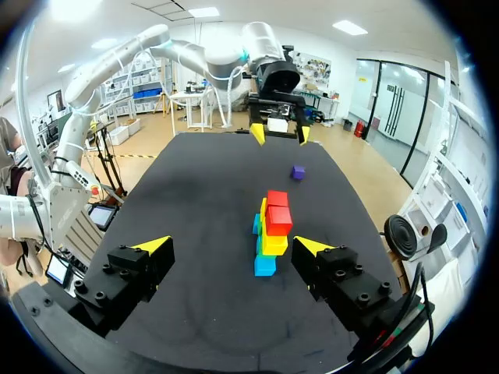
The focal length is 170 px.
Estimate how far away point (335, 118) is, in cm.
405.1
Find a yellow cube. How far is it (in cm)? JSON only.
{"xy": [274, 245], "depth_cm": 20.8}
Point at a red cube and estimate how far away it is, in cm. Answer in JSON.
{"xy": [277, 217], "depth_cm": 20.7}
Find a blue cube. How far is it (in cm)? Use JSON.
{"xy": [263, 262], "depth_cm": 24.0}
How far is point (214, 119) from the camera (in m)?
3.343
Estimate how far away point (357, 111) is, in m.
3.551
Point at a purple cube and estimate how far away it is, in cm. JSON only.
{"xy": [299, 171], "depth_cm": 46.7}
